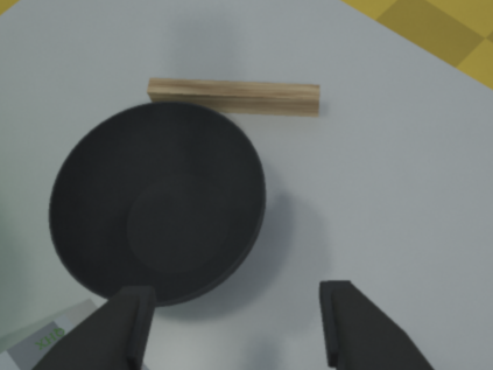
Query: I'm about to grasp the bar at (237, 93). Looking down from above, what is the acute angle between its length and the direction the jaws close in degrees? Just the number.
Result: 7
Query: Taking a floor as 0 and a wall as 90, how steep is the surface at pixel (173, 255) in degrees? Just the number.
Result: 0
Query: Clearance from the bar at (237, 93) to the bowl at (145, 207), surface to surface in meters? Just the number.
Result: 0.022
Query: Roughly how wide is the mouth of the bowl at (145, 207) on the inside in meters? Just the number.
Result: 0.095
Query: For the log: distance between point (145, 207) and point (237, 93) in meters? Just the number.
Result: 0.077
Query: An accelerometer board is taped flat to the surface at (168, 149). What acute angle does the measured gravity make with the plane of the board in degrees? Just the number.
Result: 41
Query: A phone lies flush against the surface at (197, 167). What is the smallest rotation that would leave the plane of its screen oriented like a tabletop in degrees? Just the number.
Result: 41
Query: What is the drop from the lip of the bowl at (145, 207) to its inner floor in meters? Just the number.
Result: 0.038
